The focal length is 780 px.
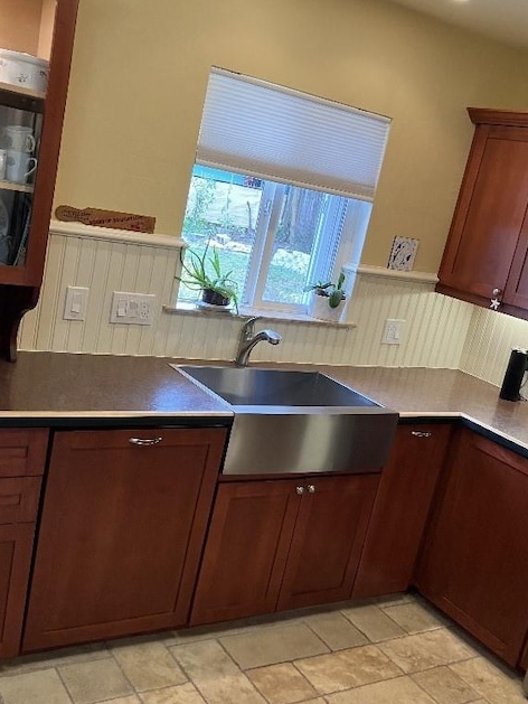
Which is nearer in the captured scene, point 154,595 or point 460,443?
point 154,595

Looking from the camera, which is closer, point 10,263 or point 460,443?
point 10,263

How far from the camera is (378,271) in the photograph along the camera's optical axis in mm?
3490

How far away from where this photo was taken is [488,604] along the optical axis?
2970 mm

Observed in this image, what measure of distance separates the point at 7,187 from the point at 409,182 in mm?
1841

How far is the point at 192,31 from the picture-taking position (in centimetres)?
280

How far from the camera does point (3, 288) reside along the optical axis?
2627 millimetres

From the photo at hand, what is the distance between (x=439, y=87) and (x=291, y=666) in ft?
8.07

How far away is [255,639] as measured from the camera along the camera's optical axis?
2.84 m

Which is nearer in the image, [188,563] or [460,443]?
[188,563]

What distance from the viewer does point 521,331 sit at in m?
3.61

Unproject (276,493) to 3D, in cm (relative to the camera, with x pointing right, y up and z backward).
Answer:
(5, -50, -273)

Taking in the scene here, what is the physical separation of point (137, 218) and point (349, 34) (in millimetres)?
1146

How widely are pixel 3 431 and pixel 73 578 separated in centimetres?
57

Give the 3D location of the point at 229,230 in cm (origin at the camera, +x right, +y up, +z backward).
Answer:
(-14, 50, -324)

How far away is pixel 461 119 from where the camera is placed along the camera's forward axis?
139 inches

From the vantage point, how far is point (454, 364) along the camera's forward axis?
392 cm

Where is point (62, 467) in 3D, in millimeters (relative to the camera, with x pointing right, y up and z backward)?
(-594, -339, -2287)

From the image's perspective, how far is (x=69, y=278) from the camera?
9.15 feet

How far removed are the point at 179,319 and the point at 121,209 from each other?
19.4 inches

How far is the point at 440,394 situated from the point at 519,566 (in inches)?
31.7
